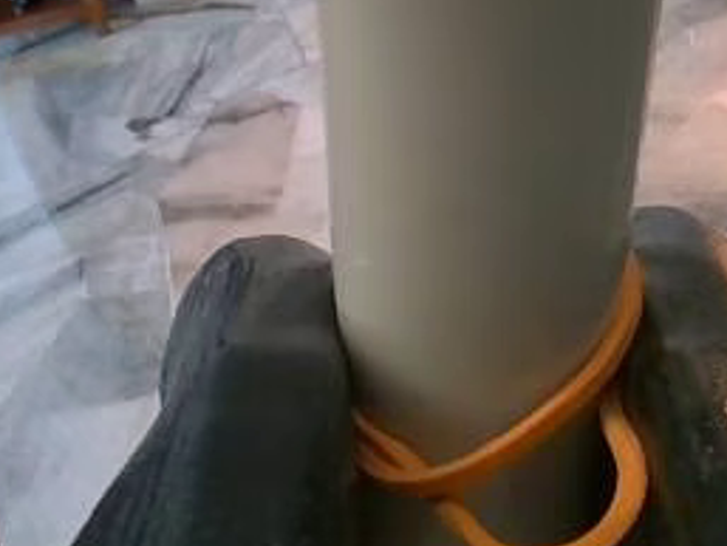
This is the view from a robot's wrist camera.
| pixel [487, 335] / the pale broom handle seen at [496, 258] distance | 0.2 inches |
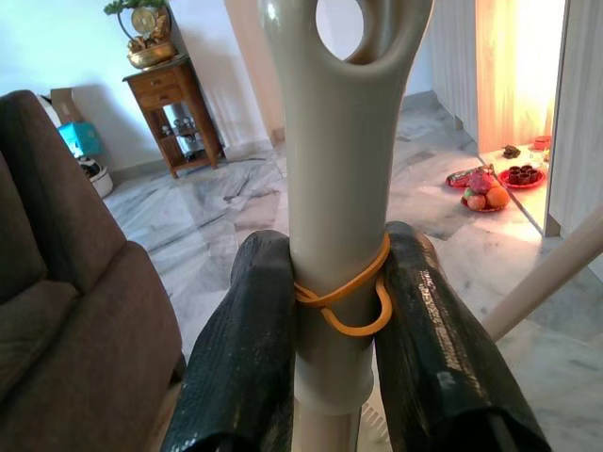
| pixel [393, 260] / pixel [310, 275] distance | 0.7 inches |
